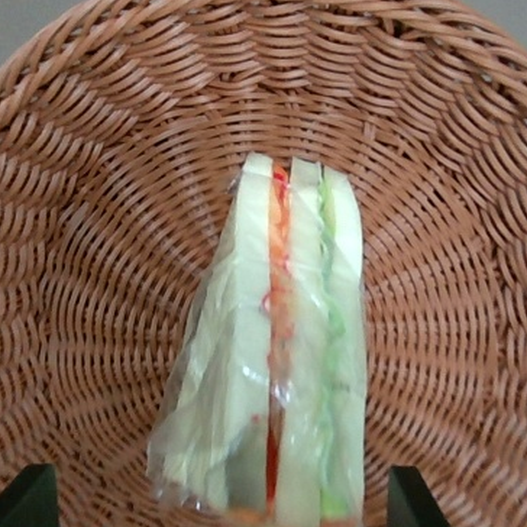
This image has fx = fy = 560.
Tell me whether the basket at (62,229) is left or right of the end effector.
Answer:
Left.
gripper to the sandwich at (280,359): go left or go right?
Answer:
Right.
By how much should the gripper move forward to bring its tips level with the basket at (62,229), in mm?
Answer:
107 mm.
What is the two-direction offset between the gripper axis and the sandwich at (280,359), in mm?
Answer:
Right: 16 mm, up: 30 mm.
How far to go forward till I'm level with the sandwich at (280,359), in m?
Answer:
0.015 m.
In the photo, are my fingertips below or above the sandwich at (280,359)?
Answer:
Below.
